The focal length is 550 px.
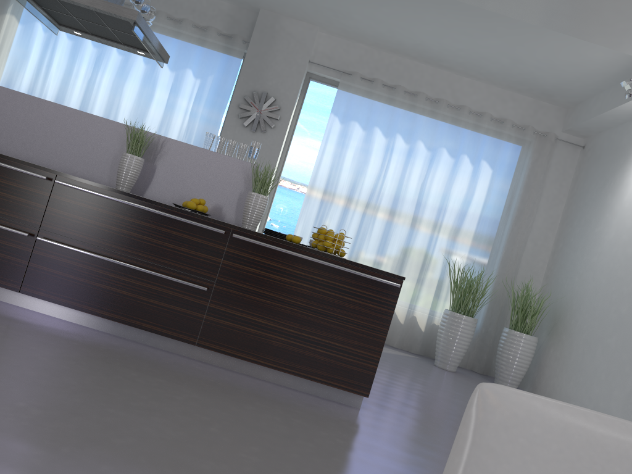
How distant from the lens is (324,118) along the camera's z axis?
698 centimetres

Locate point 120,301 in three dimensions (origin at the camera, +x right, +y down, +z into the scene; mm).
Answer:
(-1174, 386, 3279)

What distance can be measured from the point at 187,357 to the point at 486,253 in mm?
4532

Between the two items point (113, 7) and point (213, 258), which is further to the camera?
point (113, 7)

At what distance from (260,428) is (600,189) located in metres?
5.19

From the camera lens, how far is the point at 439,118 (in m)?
6.76

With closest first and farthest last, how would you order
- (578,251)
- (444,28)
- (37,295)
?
(37,295) < (444,28) < (578,251)

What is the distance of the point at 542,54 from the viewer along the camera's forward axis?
18.7 ft

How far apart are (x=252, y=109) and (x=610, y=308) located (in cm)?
445

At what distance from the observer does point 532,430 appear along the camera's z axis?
0.27 meters

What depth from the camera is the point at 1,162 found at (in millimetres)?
3280

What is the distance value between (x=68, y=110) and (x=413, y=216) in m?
4.20

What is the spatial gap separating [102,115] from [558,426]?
7.13 meters

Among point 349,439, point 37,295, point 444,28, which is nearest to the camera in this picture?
point 349,439

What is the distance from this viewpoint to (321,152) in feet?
22.2

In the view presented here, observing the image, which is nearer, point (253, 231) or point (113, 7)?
point (253, 231)

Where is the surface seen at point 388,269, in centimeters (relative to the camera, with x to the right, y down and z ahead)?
(89, 40, 674)

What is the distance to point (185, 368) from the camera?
10.1 ft

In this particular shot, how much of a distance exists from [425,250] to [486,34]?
254 centimetres

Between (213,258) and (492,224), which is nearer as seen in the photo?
(213,258)

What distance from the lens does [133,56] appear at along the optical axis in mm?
6753

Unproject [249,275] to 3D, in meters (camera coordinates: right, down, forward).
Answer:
(-0.40, 0.23, 3.30)

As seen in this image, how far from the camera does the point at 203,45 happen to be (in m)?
6.72
